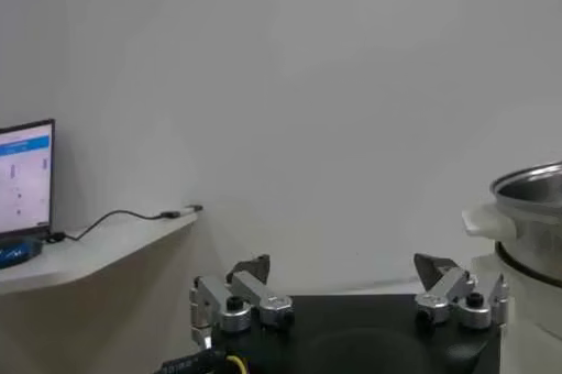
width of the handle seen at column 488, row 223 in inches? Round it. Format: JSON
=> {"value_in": 2}
